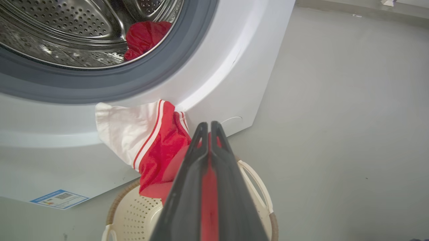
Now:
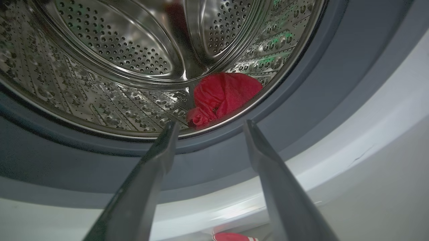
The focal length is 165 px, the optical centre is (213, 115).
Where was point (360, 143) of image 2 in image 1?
[233, 52]
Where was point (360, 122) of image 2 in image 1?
[224, 34]
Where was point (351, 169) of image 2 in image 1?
[233, 73]
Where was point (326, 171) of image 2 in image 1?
[220, 79]
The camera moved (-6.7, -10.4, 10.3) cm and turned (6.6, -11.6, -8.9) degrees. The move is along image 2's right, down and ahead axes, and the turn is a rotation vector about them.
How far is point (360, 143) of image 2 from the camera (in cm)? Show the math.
Match in image 1: (233, 52)
Lens distortion: too large to triangulate
Depth by eye ≈ 19.6 cm
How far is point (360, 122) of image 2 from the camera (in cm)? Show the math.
Match in image 1: (224, 34)
Lens distortion: too large to triangulate
Depth by eye ≈ 17.5 cm
